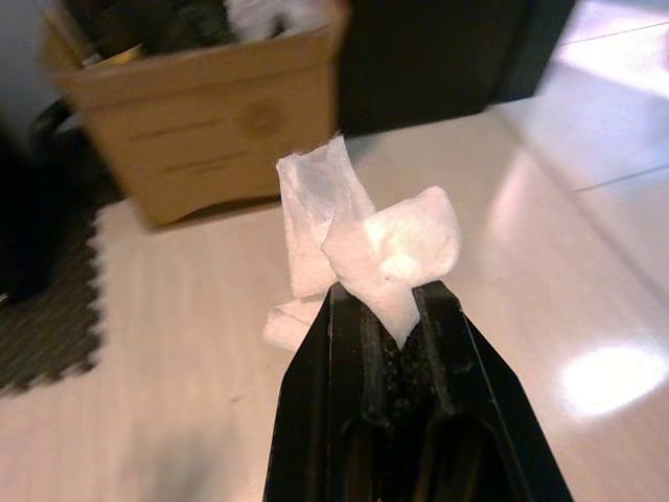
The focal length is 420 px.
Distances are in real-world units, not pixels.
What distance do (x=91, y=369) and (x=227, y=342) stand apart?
25.7cm

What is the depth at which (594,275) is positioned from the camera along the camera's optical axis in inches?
34.17

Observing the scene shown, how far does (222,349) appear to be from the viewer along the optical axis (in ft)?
2.619

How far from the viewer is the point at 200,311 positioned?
33.18 inches

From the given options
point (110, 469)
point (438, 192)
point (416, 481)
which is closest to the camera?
point (416, 481)

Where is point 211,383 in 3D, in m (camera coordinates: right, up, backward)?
(-0.222, -0.246, -0.765)

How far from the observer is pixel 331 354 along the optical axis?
6.6 centimetres

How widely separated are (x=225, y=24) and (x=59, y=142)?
43.6 centimetres

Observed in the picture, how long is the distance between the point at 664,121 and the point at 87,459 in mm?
1538

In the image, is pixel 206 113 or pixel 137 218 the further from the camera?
pixel 137 218

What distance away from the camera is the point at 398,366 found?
0.067 m

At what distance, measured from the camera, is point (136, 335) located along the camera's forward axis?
82.3cm

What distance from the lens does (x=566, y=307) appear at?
2.728ft

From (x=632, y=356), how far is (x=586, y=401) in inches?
5.42

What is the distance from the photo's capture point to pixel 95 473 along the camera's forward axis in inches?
27.06

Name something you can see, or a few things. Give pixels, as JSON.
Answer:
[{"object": "crumpled white tissue", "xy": [366, 234]}]

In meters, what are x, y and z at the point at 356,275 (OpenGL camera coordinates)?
(0.004, -0.005, -0.076)

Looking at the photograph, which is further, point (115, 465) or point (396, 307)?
point (115, 465)
